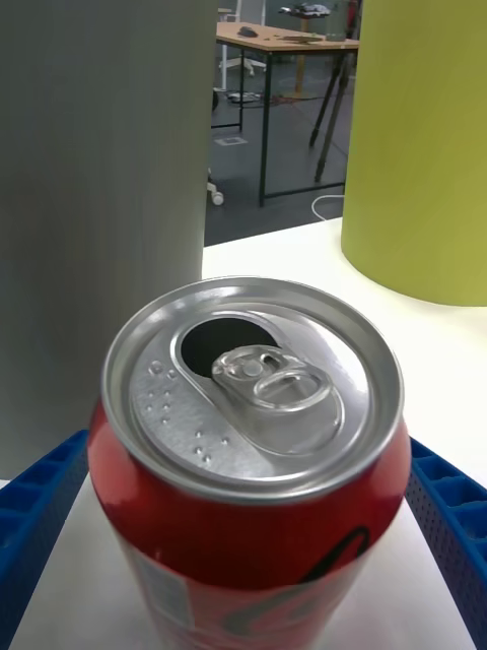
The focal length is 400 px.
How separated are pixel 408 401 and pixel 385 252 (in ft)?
0.408

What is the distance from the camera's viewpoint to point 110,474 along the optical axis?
0.069 metres

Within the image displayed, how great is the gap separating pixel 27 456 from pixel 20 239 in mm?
106

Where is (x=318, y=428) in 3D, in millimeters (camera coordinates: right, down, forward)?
(13, 17, 67)

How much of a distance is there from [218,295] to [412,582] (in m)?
0.144

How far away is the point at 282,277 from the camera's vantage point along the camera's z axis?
321 millimetres

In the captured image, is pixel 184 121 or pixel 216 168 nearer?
pixel 184 121

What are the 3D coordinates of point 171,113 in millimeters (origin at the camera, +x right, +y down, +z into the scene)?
(-22, -66, 122)

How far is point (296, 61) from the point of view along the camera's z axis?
3755 mm

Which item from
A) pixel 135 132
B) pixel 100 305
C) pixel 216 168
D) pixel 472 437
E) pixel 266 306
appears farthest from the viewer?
pixel 216 168

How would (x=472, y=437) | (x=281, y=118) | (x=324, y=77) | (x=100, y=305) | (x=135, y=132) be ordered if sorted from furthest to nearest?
(x=324, y=77), (x=281, y=118), (x=472, y=437), (x=100, y=305), (x=135, y=132)

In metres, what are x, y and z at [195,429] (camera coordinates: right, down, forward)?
(-0.008, 0.017, 0.067)

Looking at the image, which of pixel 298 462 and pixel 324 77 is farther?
pixel 324 77

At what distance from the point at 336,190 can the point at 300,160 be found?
0.473 metres

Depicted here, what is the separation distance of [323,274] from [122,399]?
276mm

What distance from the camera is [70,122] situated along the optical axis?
0.097 meters

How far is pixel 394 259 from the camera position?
29.8 cm

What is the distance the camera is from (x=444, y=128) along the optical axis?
22.5 cm

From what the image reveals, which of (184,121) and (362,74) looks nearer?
(184,121)

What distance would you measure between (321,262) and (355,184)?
69 millimetres

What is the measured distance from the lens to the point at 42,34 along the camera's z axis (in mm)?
83

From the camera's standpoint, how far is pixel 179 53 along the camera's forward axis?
0.114m

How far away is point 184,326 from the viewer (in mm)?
86
